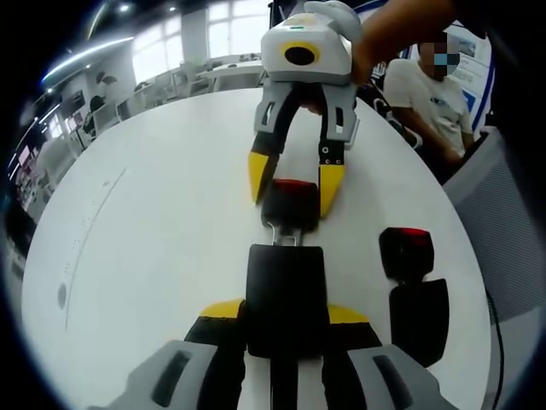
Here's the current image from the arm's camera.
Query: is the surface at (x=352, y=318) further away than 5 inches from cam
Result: No
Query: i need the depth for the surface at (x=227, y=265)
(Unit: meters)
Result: About 0.143 meters
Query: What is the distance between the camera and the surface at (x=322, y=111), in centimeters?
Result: About 18.3 centimeters
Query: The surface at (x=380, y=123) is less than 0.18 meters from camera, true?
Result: No
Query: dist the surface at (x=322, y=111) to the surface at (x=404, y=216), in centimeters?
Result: About 15.8 centimeters
